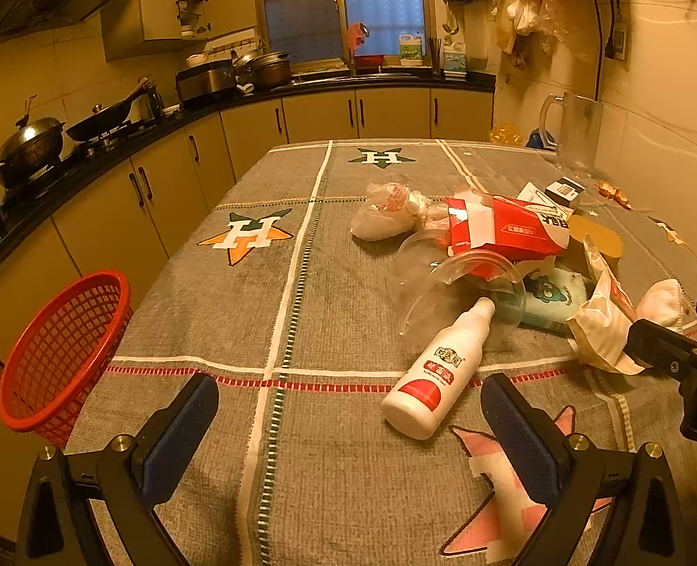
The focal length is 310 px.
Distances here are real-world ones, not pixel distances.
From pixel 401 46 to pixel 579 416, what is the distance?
2108 mm

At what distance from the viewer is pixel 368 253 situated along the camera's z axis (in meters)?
0.26

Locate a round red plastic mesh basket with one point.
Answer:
(57, 353)

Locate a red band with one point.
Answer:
(441, 368)

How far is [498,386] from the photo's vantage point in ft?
0.30

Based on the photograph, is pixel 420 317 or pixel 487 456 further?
pixel 420 317

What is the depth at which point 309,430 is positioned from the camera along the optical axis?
0.15 metres

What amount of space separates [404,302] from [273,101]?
1500 mm

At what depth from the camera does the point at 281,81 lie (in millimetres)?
1546

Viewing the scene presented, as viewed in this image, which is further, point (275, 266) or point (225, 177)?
point (225, 177)

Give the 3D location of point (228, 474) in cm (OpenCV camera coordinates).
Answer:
(-6.0, 9.5, 12.4)

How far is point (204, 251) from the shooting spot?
283 mm

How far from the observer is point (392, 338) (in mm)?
191

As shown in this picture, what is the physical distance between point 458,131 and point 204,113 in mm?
1256

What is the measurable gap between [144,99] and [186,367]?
1.85 meters

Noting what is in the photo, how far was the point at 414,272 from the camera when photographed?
0.787ft

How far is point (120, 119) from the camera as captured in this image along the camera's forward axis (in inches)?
34.52

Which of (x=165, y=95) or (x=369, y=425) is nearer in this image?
(x=369, y=425)

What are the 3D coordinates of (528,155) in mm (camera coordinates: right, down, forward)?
(343, -244, 485)
